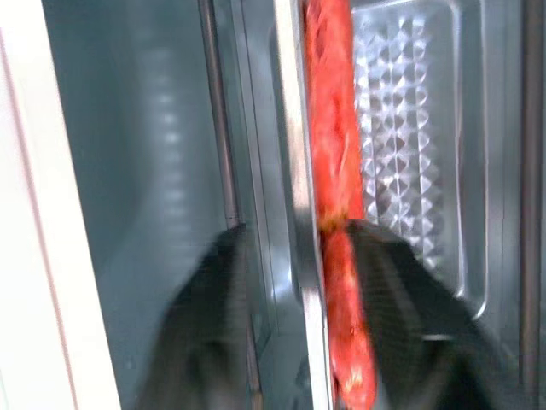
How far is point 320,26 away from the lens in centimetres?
9.6

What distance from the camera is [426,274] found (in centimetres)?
7.1

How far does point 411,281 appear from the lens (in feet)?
0.22

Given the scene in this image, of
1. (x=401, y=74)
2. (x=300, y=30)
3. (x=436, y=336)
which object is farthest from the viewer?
(x=401, y=74)

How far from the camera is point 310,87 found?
0.318 feet

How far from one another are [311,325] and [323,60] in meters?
0.08

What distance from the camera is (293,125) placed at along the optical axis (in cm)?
9.7

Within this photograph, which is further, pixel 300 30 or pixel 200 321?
pixel 300 30

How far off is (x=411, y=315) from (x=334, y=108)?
6.0 cm

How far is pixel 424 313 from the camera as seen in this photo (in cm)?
6.2

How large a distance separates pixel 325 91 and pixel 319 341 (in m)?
0.07

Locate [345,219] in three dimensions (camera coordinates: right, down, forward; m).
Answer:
(0.022, 0.004, 0.099)

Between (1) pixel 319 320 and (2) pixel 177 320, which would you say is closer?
(2) pixel 177 320

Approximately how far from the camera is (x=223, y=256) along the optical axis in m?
0.08

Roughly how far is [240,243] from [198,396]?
0.04 metres

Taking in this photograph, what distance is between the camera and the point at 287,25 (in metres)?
0.10

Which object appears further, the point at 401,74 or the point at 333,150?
the point at 401,74

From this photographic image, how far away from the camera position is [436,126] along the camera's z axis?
12.11 inches

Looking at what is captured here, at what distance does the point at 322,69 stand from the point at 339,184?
33 mm

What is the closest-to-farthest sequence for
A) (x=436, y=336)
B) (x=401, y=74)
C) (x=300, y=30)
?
(x=436, y=336) → (x=300, y=30) → (x=401, y=74)

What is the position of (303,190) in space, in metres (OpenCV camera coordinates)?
(0.010, -0.004, 0.097)

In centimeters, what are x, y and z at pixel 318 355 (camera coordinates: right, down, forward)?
(1.5, 4.5, 10.0)
